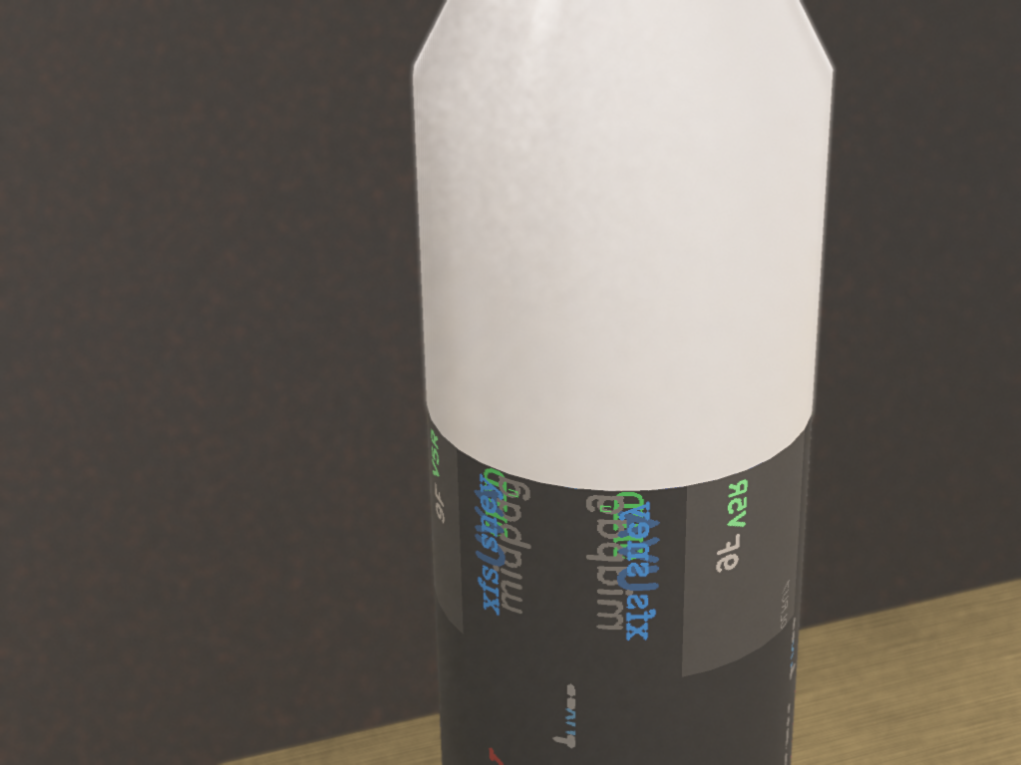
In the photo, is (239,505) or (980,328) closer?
(239,505)

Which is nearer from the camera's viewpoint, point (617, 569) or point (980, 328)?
point (617, 569)

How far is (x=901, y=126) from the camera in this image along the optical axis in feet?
3.185

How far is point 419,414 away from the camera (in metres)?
0.948

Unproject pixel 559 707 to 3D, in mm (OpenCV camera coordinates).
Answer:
(11, 73, 436)

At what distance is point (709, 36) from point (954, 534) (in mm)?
774

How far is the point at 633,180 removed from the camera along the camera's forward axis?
14.79 inches

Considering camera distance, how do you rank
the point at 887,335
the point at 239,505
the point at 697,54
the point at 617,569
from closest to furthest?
the point at 697,54 < the point at 617,569 < the point at 239,505 < the point at 887,335

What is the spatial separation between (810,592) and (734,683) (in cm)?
65.7

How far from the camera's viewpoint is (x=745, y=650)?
0.437m

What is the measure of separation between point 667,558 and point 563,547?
0.022 meters

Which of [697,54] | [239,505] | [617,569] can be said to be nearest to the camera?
[697,54]

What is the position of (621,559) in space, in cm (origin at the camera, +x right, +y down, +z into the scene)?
(2.4, 3.8, 41.5)

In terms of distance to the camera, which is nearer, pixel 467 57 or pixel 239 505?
pixel 467 57

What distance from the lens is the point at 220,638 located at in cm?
96.5

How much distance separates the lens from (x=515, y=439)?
1.344ft

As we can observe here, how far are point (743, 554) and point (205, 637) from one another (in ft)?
1.906

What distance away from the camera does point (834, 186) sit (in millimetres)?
973

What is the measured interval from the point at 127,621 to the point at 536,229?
60.7cm

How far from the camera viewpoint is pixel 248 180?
2.839 ft

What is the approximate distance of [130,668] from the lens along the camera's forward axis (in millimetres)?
955

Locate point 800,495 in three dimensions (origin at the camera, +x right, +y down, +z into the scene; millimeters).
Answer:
(65, 25, 437)

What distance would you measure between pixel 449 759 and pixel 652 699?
0.067 metres
